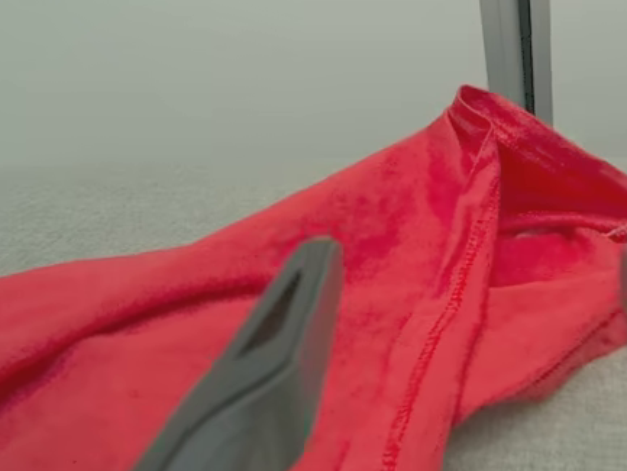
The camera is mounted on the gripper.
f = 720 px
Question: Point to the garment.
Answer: [142, 364]

